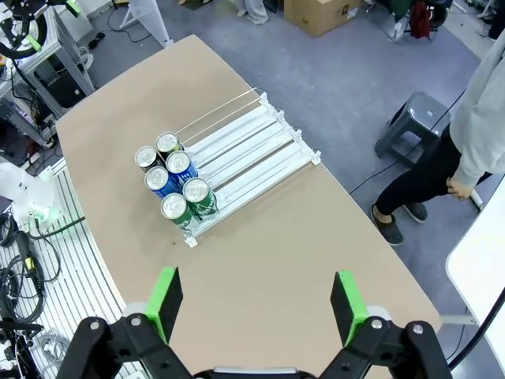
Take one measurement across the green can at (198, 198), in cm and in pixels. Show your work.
True size ≈ 4.9 cm
Endpoints: (189, 204), (211, 190)
Apparent size = sqrt((211 - 189)^2 + (204 - 190)^2) = 26 px
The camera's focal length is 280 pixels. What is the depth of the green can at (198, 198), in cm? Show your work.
Distance from the camera = focal length * true size / apparent size = 280 * 4.9 / 26 = 52.8 cm
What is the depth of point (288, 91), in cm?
184.4
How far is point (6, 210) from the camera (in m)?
0.828
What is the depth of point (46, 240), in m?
0.801
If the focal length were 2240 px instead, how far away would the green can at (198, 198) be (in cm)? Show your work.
Distance from the camera = focal length * true size / apparent size = 2240 * 4.9 / 26 = 422.2 cm
